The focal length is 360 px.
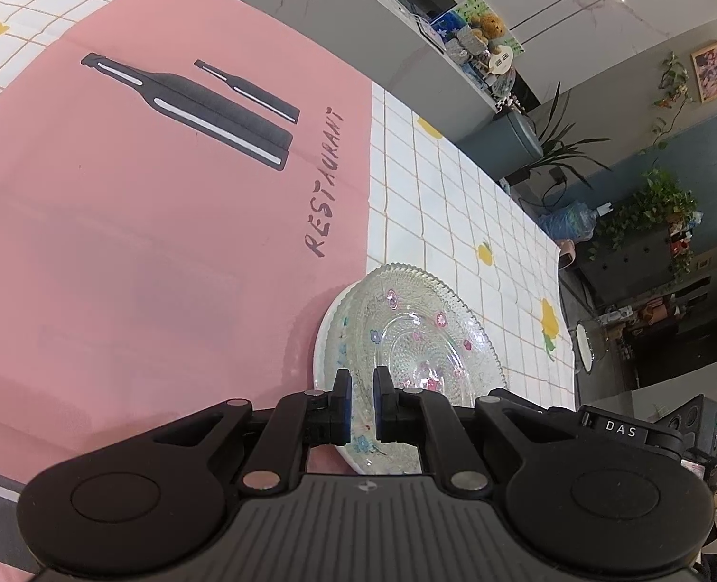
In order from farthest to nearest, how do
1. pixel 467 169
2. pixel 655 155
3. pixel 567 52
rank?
pixel 655 155 > pixel 567 52 > pixel 467 169

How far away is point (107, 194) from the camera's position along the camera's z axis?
0.14m

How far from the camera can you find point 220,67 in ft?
0.72

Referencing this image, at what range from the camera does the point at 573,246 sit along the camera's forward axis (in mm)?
1882

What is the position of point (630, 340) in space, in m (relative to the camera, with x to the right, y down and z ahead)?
(3.484, 0.635, 3.521)

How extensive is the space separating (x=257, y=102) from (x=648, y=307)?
4.88 meters

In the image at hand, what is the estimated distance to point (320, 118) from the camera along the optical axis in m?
0.28

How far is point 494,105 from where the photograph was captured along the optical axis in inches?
54.69

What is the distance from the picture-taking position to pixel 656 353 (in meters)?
3.34

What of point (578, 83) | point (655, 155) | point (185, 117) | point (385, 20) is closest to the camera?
point (185, 117)

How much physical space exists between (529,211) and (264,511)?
100.28 inches

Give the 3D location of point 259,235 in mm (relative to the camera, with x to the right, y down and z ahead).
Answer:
(-57, -32, 198)

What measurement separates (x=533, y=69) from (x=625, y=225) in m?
1.43

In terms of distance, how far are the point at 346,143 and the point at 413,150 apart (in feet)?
0.38

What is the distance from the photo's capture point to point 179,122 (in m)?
0.18

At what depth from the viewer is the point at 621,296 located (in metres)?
2.71

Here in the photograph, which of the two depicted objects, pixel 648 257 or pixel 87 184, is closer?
pixel 87 184

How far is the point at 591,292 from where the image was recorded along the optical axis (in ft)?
9.56

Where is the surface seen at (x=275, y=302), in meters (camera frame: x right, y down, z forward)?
(-0.046, 0.006, 0.193)

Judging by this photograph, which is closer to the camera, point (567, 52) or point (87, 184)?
point (87, 184)

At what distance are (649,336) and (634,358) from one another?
369mm

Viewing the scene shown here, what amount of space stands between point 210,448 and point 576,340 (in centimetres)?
184.4

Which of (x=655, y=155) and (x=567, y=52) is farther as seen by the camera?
(x=655, y=155)
